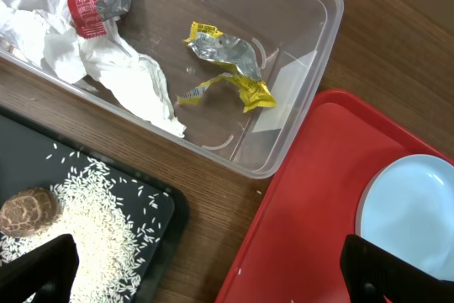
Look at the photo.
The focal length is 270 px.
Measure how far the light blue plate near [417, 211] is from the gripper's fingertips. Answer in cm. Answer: roughly 37.9 cm
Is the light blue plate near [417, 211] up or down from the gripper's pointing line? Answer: down
